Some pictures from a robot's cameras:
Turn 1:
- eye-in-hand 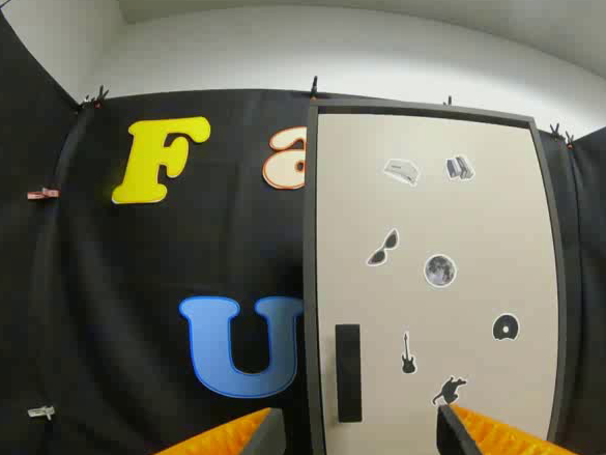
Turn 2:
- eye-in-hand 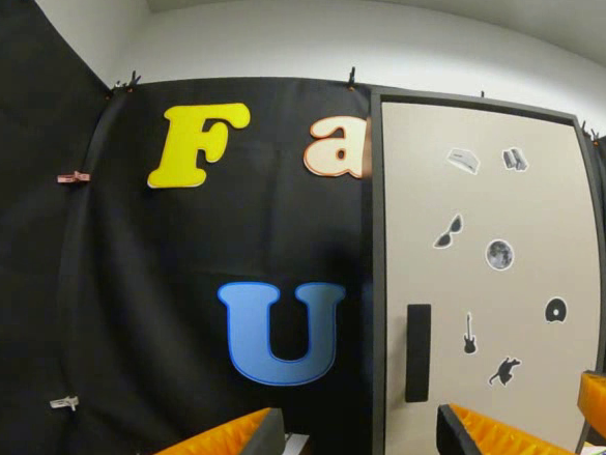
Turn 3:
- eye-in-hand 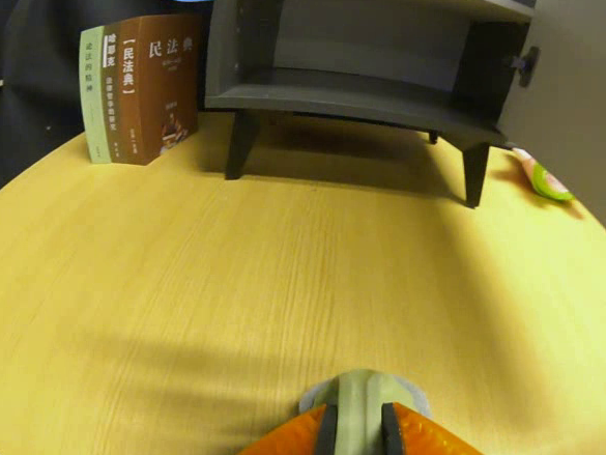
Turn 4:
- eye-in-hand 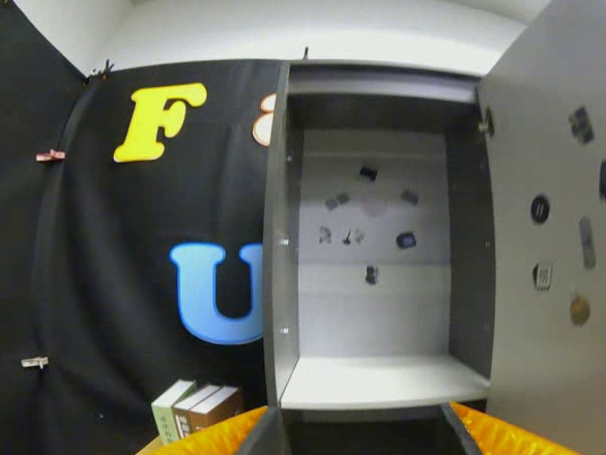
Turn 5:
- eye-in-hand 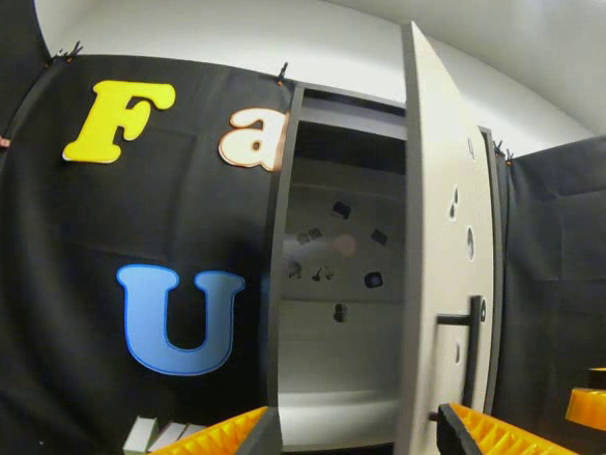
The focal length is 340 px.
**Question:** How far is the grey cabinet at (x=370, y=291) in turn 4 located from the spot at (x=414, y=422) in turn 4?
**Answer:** Roughly 36.3 centimeters.

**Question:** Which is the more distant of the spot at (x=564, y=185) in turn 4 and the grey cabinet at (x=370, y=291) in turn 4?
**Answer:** The grey cabinet at (x=370, y=291) in turn 4 is deeper.

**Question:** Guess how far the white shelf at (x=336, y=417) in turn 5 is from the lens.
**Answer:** 51.8 centimeters from the camera.

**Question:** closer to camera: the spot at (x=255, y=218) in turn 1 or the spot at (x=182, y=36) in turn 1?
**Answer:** The spot at (x=255, y=218) in turn 1 is closest.

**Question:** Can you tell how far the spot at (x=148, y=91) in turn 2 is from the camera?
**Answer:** Its depth is about 96.2 centimeters.

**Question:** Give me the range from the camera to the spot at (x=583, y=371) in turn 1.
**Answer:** Approximately 79.8 centimeters.

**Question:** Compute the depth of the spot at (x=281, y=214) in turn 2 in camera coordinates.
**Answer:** Looks like 88.5 centimeters.

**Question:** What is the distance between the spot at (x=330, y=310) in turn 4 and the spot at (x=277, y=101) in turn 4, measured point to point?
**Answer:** ~51.2 centimeters

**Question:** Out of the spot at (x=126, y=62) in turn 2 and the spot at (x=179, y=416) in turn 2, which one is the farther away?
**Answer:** The spot at (x=126, y=62) in turn 2 is the more distant one.

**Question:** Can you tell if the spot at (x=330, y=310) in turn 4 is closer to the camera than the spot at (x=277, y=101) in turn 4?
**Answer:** no

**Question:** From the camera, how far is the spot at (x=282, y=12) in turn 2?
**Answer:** Maybe 118.5 centimeters.

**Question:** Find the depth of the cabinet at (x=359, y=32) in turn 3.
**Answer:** The cabinet at (x=359, y=32) in turn 3 sits about 50.4 centimeters away.

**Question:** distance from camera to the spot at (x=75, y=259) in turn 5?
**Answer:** Around 69.6 centimeters.

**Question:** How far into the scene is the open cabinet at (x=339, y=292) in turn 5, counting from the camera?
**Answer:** Approximately 73.6 centimeters.

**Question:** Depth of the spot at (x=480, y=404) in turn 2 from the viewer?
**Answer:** The depth is 34.3 centimeters.

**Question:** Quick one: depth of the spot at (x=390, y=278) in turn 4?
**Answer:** 72.7 centimeters, roughly.

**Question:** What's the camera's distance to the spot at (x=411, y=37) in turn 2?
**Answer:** Roughly 119.1 centimeters from the viewpoint.

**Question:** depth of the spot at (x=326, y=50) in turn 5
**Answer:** Its depth is about 117.1 centimeters.

